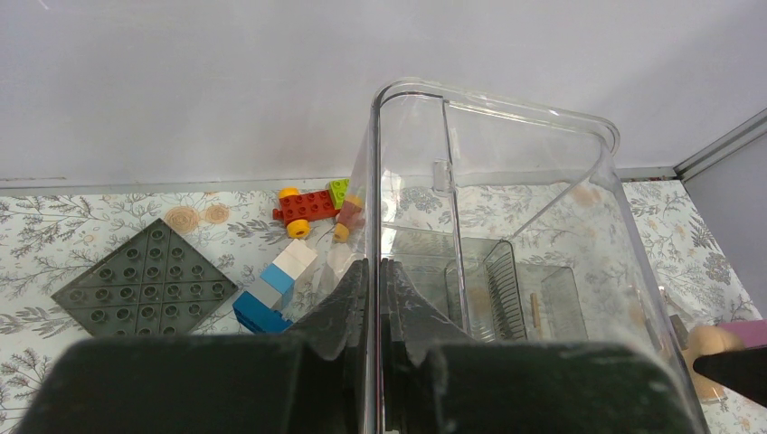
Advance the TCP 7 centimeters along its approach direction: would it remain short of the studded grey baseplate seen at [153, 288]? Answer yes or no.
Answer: Yes
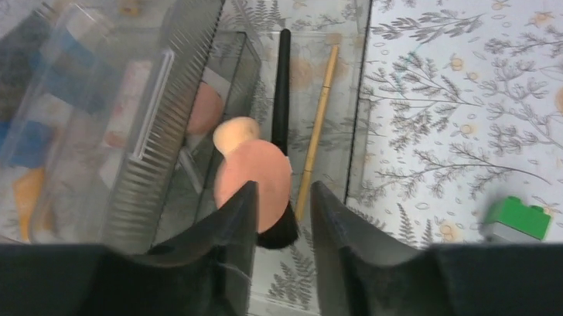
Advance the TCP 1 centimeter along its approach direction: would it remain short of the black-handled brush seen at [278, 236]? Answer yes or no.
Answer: Yes
